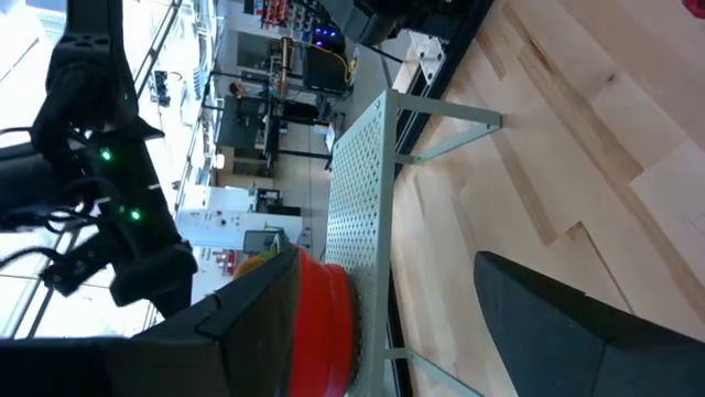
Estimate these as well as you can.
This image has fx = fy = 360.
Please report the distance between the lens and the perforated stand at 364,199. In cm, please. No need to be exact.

~37 centimeters.

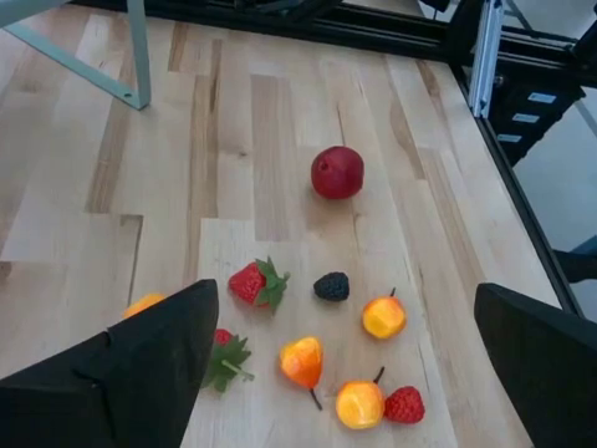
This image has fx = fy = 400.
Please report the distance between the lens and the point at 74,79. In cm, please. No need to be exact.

~39 centimeters.

